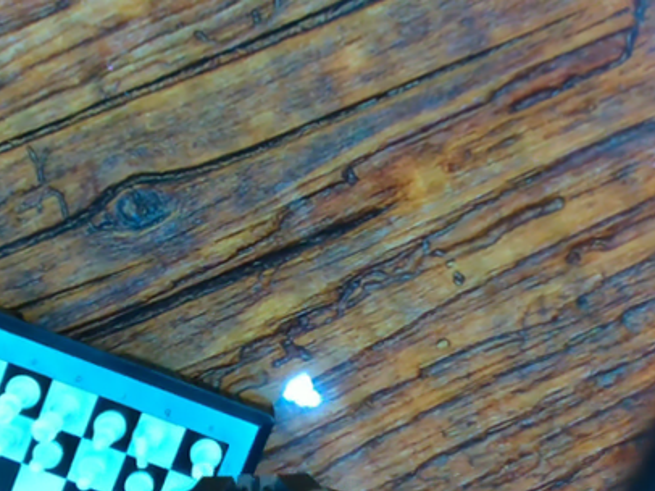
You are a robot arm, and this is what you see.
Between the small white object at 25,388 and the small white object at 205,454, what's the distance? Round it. Roughly 9 cm
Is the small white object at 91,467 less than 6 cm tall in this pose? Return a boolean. True
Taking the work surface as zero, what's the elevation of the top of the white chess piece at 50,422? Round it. Roughly 4 cm
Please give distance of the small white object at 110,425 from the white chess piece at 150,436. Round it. Roughly 2 cm
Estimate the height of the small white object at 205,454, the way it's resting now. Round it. Roughly 3 cm
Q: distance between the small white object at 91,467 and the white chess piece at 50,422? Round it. Roughly 4 cm
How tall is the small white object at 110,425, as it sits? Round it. Roughly 3 cm
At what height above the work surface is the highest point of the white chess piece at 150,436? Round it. Roughly 4 cm
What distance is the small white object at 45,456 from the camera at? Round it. Roughly 35 cm
